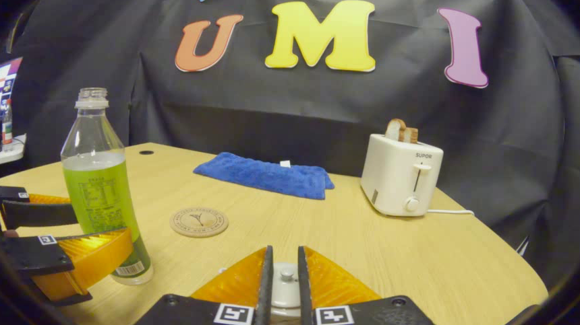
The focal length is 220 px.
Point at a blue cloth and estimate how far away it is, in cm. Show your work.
Position in the image: (301, 181)
Opposite edges: (201, 164), (334, 185)
Apparent size = sqrt((334 - 201)^2 + (185 - 164)^2) = 135 px
True size ≈ 36.6 cm
Depth = focal length * true size / apparent size = 220 * 36.6 / 135 = 59.6 cm
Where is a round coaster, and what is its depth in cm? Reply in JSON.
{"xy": [196, 221], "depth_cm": 31.4}
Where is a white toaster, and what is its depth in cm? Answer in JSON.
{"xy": [403, 164], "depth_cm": 38.8}
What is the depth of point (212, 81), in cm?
81.7
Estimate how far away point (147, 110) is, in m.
1.002
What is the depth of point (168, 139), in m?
0.989
